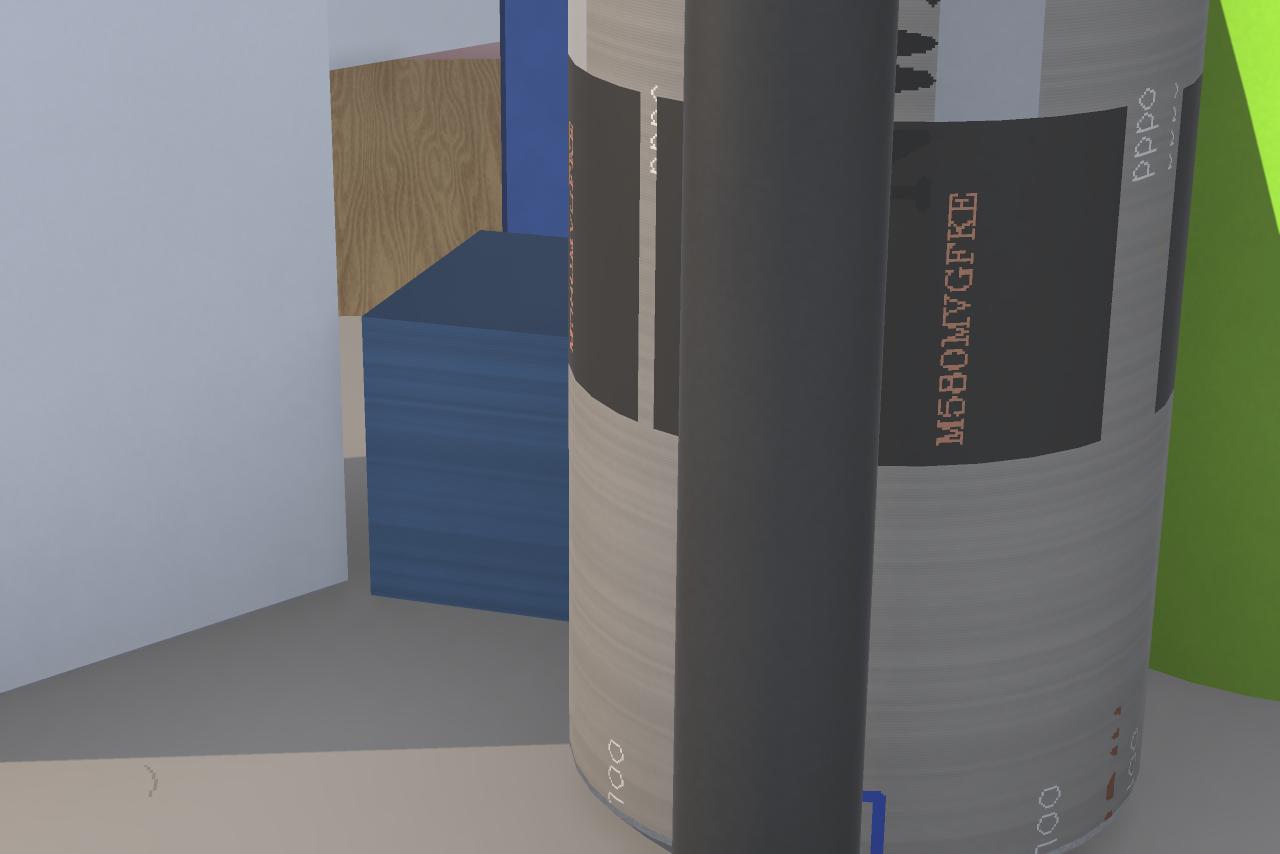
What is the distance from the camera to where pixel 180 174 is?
29.2 cm

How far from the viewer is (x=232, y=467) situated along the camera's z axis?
1.013 feet

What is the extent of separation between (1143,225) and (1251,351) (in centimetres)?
5.8

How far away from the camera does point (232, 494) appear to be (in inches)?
12.21

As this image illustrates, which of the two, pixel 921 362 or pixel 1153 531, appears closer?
pixel 921 362

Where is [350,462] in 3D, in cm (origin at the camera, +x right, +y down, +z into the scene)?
(-4.5, 0.6, 37.2)

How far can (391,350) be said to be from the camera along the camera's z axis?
0.311m

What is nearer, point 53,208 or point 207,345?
point 53,208

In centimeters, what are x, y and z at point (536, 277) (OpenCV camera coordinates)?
(-1.4, -2.1, 32.8)

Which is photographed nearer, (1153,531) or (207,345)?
(1153,531)

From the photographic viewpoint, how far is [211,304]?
0.984ft

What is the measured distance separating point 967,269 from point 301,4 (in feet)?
0.363

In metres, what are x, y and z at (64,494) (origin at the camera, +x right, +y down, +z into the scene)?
(-0.071, 0.008, 0.293)

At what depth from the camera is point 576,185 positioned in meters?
0.246

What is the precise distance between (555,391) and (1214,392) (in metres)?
0.083

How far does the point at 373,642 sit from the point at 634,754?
6.6 centimetres

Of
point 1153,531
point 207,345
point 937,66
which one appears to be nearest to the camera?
point 937,66

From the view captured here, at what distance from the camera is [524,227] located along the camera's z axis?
2.930 meters

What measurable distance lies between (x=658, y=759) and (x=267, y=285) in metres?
0.091

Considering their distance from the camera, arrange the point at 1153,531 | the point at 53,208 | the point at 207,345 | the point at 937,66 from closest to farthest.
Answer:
the point at 937,66
the point at 1153,531
the point at 53,208
the point at 207,345

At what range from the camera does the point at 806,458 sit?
0.655ft

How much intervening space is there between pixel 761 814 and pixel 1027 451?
0.155 feet

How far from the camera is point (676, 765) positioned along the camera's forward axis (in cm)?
21.7
